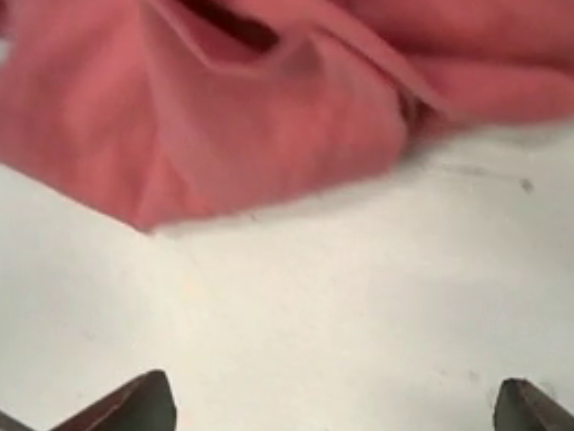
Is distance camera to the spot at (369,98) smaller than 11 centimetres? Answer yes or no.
No.

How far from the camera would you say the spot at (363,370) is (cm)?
Around 23.0 centimetres.

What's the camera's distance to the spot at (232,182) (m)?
Around 0.210 metres.

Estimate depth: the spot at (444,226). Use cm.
Around 19.4 centimetres.

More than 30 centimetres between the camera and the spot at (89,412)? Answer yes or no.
No.

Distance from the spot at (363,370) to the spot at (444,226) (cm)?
Around 5.5 centimetres.

